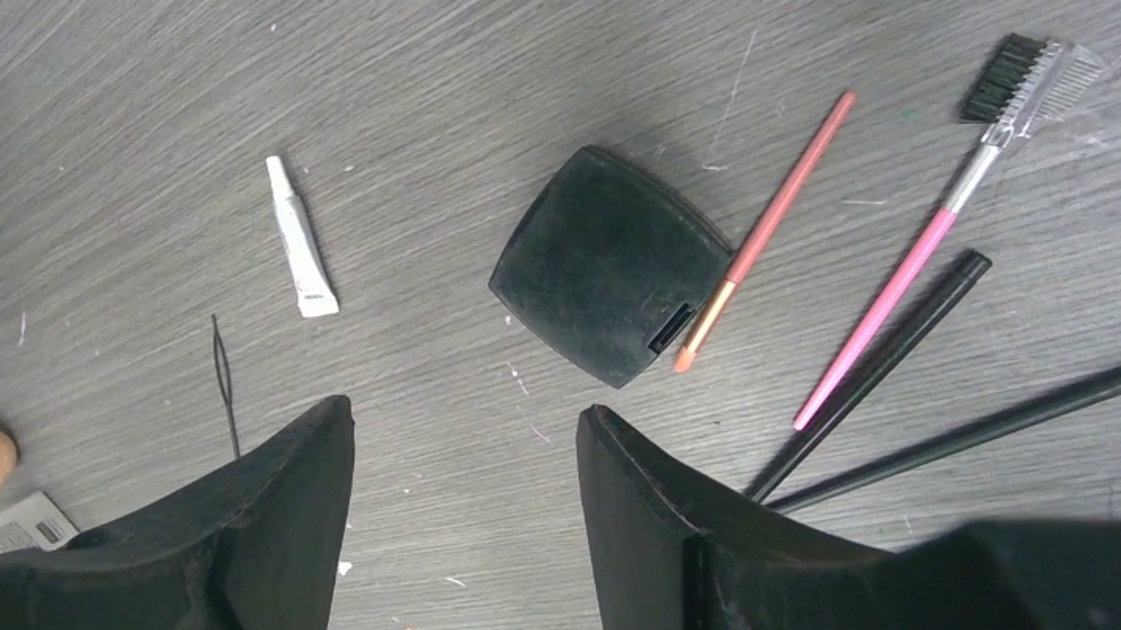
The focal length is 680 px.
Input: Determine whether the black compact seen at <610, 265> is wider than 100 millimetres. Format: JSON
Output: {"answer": false}
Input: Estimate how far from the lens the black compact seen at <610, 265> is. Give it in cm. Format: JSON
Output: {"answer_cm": 22.9}
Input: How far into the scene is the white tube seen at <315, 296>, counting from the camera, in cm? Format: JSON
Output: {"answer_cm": 30.1}
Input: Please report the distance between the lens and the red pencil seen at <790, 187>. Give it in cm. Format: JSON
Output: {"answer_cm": 21.6}
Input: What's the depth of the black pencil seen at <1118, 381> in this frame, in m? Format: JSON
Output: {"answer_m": 0.196}
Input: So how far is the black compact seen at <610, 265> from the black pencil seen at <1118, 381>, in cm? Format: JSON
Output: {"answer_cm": 15.1}
